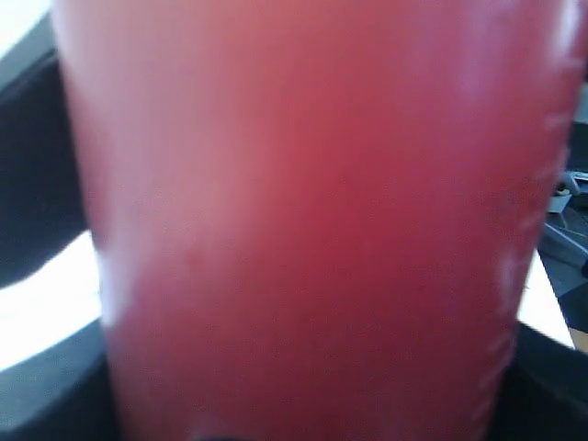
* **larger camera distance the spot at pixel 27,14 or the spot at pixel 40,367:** the spot at pixel 27,14
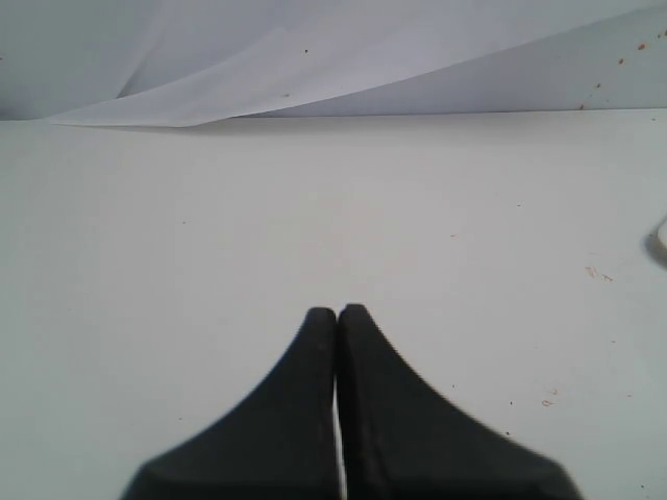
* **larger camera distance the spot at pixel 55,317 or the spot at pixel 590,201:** the spot at pixel 590,201
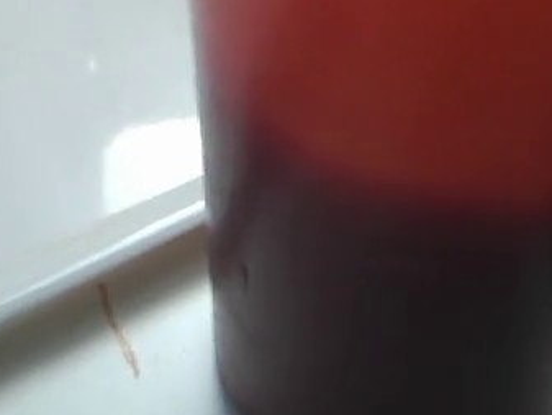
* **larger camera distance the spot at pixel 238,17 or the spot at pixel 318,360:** the spot at pixel 318,360
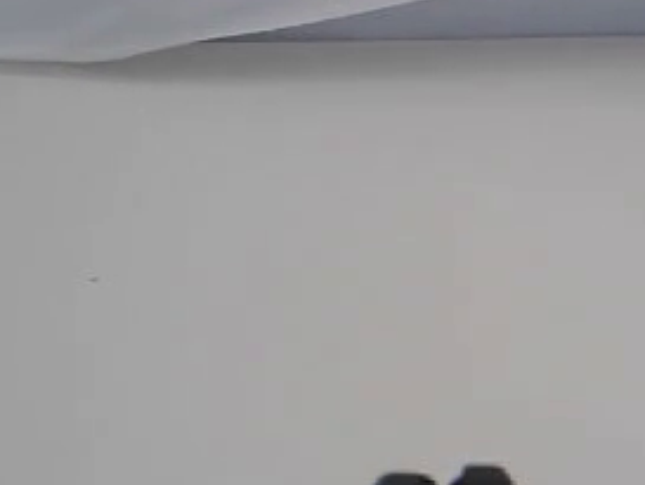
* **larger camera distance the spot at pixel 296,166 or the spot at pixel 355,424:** the spot at pixel 296,166
